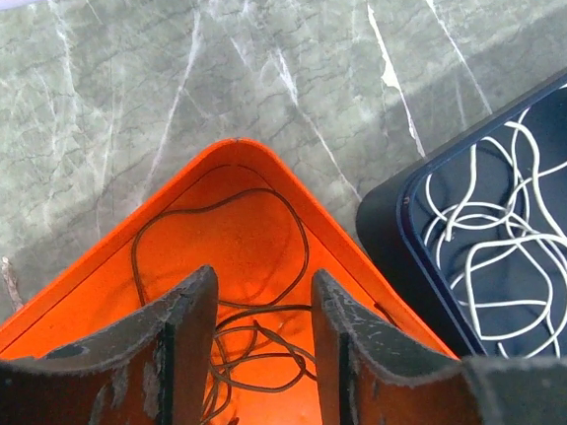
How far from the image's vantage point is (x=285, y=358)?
0.214 metres

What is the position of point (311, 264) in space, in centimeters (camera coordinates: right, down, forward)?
(1.4, 2.7, 22.1)

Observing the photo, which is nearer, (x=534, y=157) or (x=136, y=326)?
(x=136, y=326)

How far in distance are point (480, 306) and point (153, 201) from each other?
17.3 cm

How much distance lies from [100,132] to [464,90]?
202mm

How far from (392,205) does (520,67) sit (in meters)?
0.145

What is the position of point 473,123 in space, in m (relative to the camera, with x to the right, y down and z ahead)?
(0.110, -0.051, 0.247)

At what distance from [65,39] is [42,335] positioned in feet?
0.481

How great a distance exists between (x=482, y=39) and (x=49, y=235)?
26.2cm

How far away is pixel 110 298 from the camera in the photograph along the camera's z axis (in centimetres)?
20.3

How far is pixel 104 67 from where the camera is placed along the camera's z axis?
0.712ft

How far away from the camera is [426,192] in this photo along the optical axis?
8.97 inches

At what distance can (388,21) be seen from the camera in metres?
0.244

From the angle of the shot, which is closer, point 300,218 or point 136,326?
point 136,326

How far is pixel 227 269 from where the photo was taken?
0.214 meters

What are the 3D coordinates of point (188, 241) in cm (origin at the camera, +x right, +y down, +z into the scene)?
(-4.7, 1.4, 21.2)

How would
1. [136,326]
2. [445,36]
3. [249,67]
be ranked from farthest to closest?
[445,36]
[249,67]
[136,326]

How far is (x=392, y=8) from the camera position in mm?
245

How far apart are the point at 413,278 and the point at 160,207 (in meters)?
0.118

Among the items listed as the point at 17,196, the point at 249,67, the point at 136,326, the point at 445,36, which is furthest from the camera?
the point at 445,36

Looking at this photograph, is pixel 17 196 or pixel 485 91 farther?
pixel 485 91

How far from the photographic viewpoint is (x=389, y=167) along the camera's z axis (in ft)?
0.775

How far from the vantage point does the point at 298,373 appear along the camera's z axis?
0.214 meters
